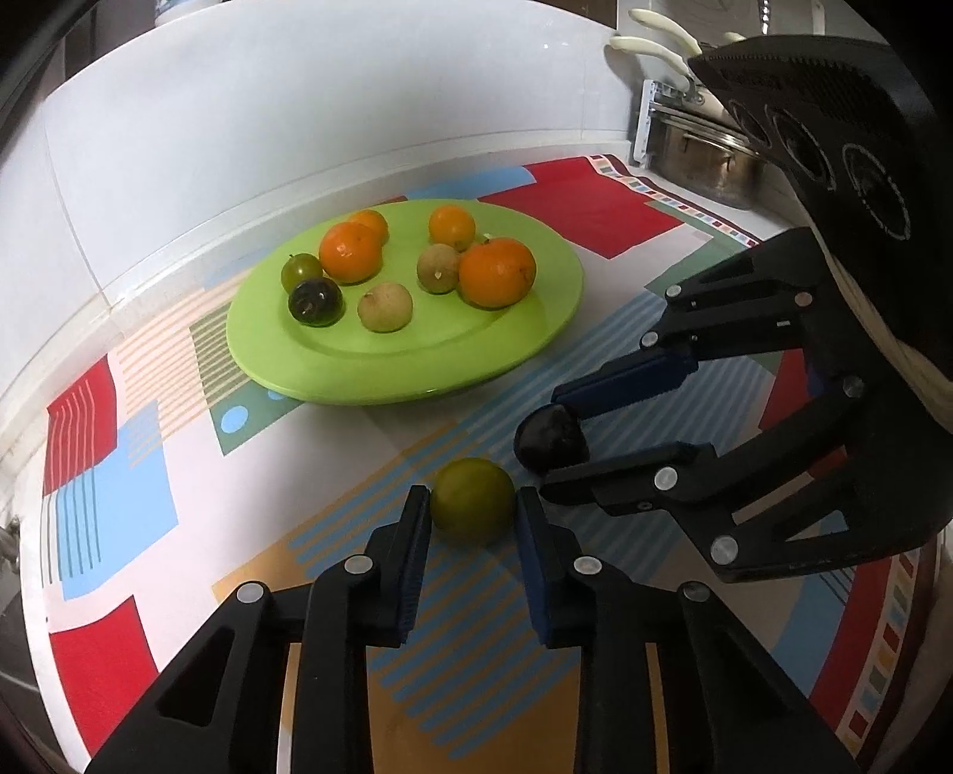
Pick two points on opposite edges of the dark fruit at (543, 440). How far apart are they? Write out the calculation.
Actual size ≈ 2.5 cm
Edges: (514, 450), (580, 428)
Apparent size = sqrt((580 - 514)^2 + (450 - 428)^2) = 70 px
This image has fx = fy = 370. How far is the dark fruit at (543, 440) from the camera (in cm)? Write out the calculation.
Depth = focal length * actual size / apparent size = 370 * 2.5 / 70 = 13.2 cm
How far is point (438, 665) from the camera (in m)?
0.094
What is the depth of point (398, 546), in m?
0.089
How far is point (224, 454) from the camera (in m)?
0.143
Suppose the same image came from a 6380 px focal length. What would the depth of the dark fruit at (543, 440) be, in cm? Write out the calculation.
Depth = focal length * actual size / apparent size = 6380 * 2.5 / 70 = 227.9 cm
